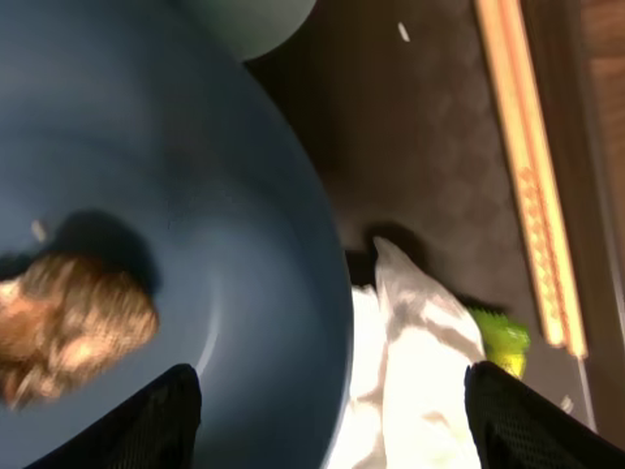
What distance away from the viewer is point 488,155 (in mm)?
155

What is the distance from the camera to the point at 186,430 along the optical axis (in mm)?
89

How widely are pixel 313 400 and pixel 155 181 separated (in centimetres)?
9.0

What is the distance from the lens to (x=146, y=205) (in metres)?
0.150

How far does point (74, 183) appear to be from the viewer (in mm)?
147

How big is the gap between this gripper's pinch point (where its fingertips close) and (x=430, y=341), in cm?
5.1

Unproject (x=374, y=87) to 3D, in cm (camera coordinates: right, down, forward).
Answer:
(2.2, -5.3, 15.1)

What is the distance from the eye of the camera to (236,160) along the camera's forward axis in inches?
5.22

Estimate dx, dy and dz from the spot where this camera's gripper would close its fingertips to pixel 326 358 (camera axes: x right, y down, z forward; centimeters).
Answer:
(0.0, 0.3, 3.2)

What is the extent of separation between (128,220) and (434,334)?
0.364 feet

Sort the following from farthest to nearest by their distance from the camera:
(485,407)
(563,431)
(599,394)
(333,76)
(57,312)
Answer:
1. (599,394)
2. (333,76)
3. (57,312)
4. (485,407)
5. (563,431)

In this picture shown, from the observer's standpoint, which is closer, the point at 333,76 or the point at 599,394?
the point at 333,76

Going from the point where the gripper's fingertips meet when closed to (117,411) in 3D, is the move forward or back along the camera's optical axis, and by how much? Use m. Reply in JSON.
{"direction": "back", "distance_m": 0.023}

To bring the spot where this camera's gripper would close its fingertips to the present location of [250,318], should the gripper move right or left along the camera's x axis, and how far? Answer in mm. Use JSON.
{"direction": "left", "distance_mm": 26}

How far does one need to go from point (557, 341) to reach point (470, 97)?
0.104 metres

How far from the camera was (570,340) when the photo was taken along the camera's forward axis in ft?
0.546

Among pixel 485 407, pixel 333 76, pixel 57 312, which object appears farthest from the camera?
pixel 333 76

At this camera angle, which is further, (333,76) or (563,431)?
(333,76)

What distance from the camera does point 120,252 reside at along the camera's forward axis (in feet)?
0.500

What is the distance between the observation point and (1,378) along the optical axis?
0.447ft

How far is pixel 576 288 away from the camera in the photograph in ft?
0.535

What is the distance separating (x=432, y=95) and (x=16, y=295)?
152mm

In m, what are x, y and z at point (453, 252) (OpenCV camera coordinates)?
(0.055, 0.007, 0.161)

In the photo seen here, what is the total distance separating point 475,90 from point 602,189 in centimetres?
6.6

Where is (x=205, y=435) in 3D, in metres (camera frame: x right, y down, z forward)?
(-0.039, 0.074, 0.156)

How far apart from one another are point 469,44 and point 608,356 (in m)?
0.139

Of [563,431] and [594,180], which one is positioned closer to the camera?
[563,431]
